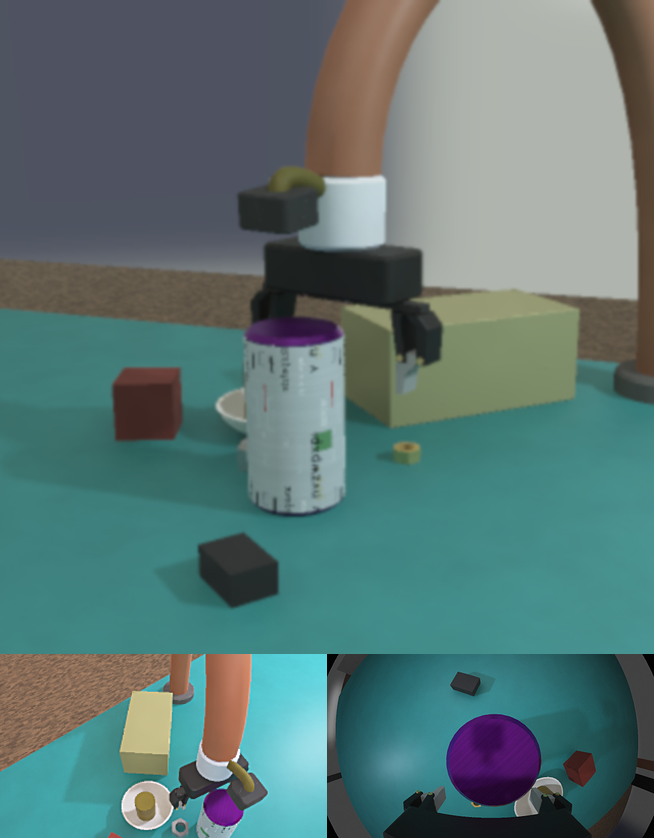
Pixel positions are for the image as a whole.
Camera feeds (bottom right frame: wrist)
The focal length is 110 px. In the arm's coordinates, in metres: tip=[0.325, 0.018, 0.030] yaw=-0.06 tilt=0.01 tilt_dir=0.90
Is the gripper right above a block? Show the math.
Block: at (465, 683)
Where the gripper would land: (487, 773)
Gap right in the image: about -0.040 m
Gap up in the image: about 0.154 m
Image right, in the arm's axes = (cos(yaw), sin(yaw)) = (cos(-0.06), sin(-0.06)) = (0.998, -0.060)
Image up, in the arm's axes = (-sin(yaw), cos(yaw)) = (0.060, 0.998)
Move = gap right * image right + gap up * image up = -0.040 * (0.998, -0.060) + 0.154 * (0.060, 0.998) = (-0.031, 0.156) m
Target = tip + move = (0.325, 0.018) + (-0.031, 0.156) = (0.294, 0.174) m
Length of the move = sqrt((-0.031)^2 + 0.156^2) = 0.159 m
Lined up (within 0.02 m)? 0.159 >= 0.02, so no
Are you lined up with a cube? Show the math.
Cube: at (580, 767)
Where the gripper would land: (487, 773)
Gap right in the image: about 0.161 m
Gap up in the image: about 0.019 m
Image right, in the arm's axes = (cos(yaw), sin(yaw)) = (cos(-0.06), sin(-0.06)) = (0.998, -0.060)
Image up, in the arm's axes = (-sin(yaw), cos(yaw)) = (0.060, 0.998)
Move = gap right * image right + gap up * image up = 0.161 * (0.998, -0.060) + 0.019 * (0.060, 0.998) = (0.162, 0.009) m
Target = tip + move = (0.325, 0.018) + (0.162, 0.009) = (0.487, 0.027) m
Length of the move = sqrt(0.162^2 + 0.009^2) = 0.162 m
Lined up (within 0.02 m)? 0.162 >= 0.02, so no
